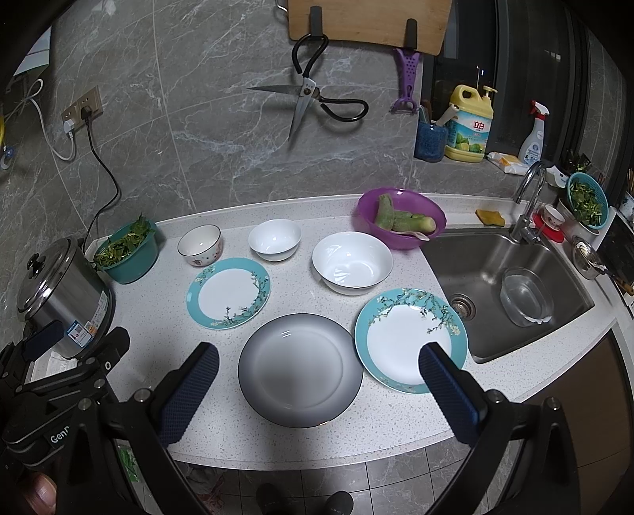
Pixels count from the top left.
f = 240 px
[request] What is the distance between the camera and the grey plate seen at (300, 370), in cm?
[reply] 37.3 centimeters.
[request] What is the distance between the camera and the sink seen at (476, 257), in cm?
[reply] 73.5 centimeters.
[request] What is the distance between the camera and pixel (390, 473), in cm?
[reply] 83.2 centimeters.
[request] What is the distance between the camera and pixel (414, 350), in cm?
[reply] 38.5 centimeters.
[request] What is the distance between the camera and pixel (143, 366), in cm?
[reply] 36.4 centimeters.
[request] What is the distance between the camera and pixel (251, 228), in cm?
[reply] 63.3 centimeters.
